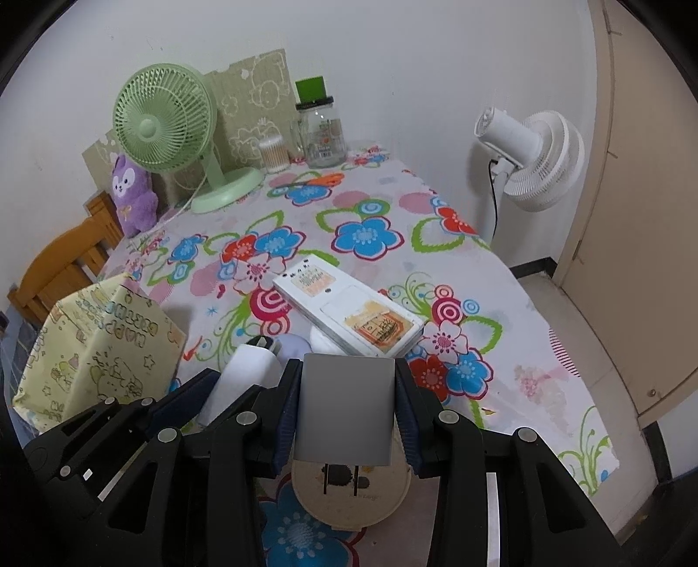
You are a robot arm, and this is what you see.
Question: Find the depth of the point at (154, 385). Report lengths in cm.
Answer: It's about 18.1cm away.

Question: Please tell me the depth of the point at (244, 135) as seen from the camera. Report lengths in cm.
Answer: That's 51.2cm.

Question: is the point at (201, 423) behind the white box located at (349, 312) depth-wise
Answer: No.

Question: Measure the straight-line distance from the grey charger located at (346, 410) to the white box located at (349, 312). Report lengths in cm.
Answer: It comes to 8.7cm.

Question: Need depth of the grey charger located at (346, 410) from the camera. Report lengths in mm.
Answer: Somewhere near 99mm.

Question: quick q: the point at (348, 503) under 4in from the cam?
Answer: No.

